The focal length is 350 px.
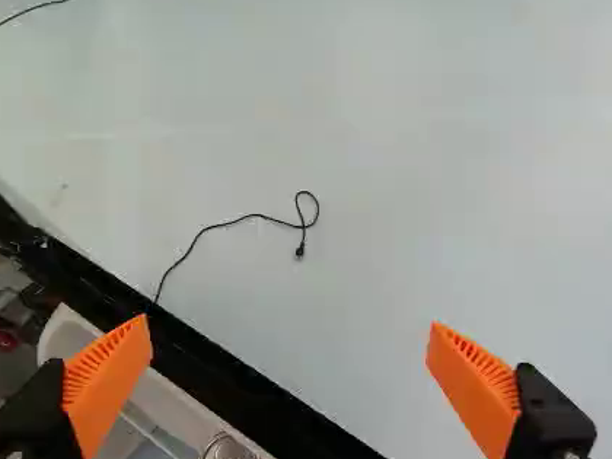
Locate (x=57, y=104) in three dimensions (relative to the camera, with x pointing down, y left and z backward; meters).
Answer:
(-0.567, 1.126, -1.569)

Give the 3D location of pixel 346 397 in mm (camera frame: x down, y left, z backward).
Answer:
(490, -117, -995)

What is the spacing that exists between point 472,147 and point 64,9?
2.287 meters

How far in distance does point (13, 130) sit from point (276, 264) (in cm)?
131.7

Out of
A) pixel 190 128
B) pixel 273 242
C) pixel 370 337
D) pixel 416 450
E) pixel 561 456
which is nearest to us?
pixel 561 456

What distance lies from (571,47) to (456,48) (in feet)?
2.076

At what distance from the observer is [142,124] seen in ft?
4.992

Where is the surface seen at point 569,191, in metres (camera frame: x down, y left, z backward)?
(-0.147, -1.042, -1.430)

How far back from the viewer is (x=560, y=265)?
125.1 centimetres

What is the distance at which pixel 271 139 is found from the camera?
1502mm

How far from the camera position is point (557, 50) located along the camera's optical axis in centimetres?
192.0

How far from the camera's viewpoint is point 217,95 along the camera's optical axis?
5.364 ft

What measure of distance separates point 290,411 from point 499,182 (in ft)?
4.767

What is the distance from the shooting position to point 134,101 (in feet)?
5.224

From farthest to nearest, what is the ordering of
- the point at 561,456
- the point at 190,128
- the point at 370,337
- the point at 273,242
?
the point at 190,128 > the point at 273,242 > the point at 370,337 > the point at 561,456

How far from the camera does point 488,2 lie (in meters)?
2.137

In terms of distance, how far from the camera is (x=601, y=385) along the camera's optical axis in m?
1.044

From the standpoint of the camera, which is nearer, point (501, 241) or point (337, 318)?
point (337, 318)

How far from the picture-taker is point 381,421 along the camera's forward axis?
3.167ft

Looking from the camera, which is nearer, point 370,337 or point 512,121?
point 370,337

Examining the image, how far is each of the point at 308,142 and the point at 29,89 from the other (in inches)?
52.79

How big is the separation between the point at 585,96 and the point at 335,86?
3.893ft

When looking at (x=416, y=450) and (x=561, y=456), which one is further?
(x=416, y=450)
